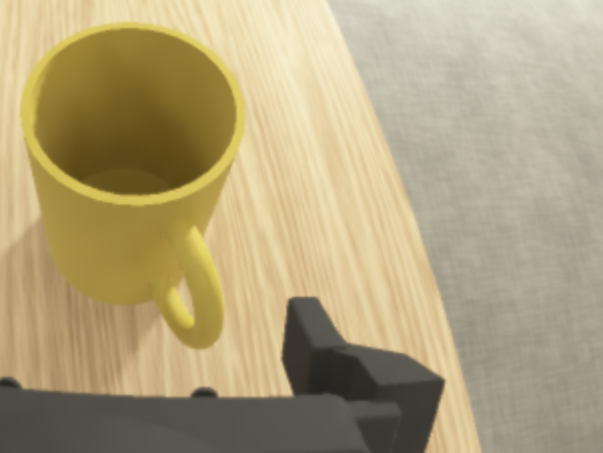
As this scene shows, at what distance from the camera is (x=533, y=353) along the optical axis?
302 mm

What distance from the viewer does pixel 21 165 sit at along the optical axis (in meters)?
0.249

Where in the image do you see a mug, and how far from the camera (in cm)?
(135, 143), 24.4 cm

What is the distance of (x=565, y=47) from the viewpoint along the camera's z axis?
448 millimetres

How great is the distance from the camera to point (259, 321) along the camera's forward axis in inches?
10.12

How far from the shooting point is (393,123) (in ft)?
1.112

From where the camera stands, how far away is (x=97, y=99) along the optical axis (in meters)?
0.206

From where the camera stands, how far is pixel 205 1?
0.333 metres

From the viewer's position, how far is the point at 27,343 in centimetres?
21.8
